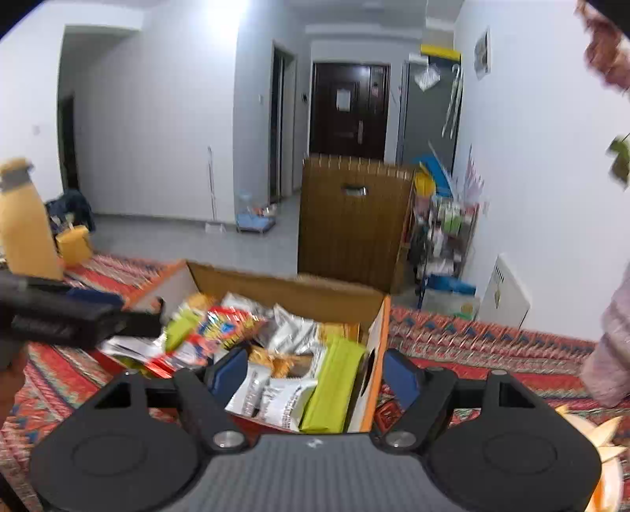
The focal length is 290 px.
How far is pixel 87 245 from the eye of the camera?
1.931 feet

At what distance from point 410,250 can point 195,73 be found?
8.522ft

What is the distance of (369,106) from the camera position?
382.4 cm

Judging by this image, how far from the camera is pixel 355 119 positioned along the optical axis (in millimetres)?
3983

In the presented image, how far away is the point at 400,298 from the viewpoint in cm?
195.8

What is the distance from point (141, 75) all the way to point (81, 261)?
303.8 centimetres

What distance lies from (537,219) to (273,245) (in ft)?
6.907

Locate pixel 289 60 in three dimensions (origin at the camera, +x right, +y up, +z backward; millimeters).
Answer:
(-373, 3011, -3077)

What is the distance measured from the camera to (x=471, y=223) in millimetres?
1614

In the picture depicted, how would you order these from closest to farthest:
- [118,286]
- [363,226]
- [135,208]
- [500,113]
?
1. [118,286]
2. [363,226]
3. [500,113]
4. [135,208]

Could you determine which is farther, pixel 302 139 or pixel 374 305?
pixel 302 139

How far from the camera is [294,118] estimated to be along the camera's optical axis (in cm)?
369.7

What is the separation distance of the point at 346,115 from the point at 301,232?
3824mm

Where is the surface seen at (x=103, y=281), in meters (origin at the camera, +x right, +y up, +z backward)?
(-0.461, 0.008, -0.507)

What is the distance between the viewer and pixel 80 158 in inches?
112.29

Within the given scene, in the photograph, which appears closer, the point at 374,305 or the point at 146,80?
the point at 374,305

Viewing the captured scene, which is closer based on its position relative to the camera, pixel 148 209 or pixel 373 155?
pixel 148 209

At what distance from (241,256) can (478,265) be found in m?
1.739

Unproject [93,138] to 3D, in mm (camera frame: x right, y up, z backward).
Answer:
(-2983, 1946, -2658)

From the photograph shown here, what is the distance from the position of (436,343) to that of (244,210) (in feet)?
9.100

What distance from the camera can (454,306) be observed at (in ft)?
4.547

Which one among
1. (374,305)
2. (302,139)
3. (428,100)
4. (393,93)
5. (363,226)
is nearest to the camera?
(374,305)

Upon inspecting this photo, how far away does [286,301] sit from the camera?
42.8 cm
